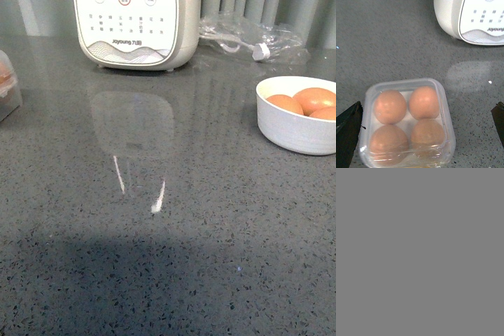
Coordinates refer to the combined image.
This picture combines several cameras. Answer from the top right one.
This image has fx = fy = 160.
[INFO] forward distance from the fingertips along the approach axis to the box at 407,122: 0.053 metres
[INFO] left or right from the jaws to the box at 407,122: Left
